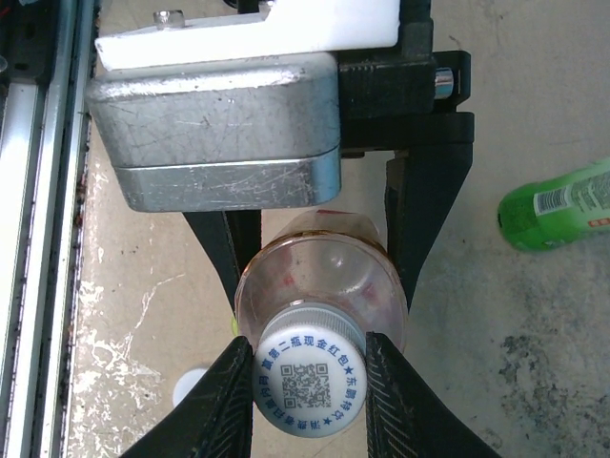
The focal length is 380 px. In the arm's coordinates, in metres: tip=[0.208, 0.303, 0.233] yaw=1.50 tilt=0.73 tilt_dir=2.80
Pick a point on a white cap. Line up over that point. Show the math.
White cap: at (310, 372)
Where the gripper would land: (310, 354)
Gap right in the picture ≈ -0.003 m
Gap up in the picture ≈ -0.003 m
Picture right, in the arm's axes = (cos(yaw), sin(yaw)) = (cos(1.50), sin(1.50)) = (0.071, 0.997)
Picture up, in the arm's axes = (-sin(yaw), cos(yaw)) = (-0.997, 0.071)
Move = gap right × picture right + gap up × picture up = -0.003 × (0.071, 0.997) + (-0.003) × (-0.997, 0.071) = (0.003, -0.003) m
New position = tip + move = (0.208, 0.303) + (0.003, -0.003) = (0.211, 0.300) m
Distance to move = √(0.003² + (-0.003)²) = 0.004 m
Already lined up (within 0.02 m)? 0.004 < 0.02, so yes
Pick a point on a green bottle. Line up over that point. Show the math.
Green bottle: at (545, 215)
Where the gripper would land: (310, 354)
Gap right in the picture ≈ 0.253 m
Gap up in the picture ≈ 0.091 m
Picture right, in the arm's axes = (cos(yaw), sin(yaw)) = (cos(1.50), sin(1.50)) = (0.071, 0.997)
Picture up, in the arm's axes = (-sin(yaw), cos(yaw)) = (-0.997, 0.071)
Move = gap right × picture right + gap up × picture up = 0.253 × (0.071, 0.997) + 0.091 × (-0.997, 0.071) = (-0.073, 0.259) m
New position = tip + move = (0.208, 0.303) + (-0.073, 0.259) = (0.135, 0.562) m
Distance to move = √((-0.073)² + 0.259²) = 0.269 m
Already lined up (within 0.02 m)? 0.269 ≥ 0.02, so no
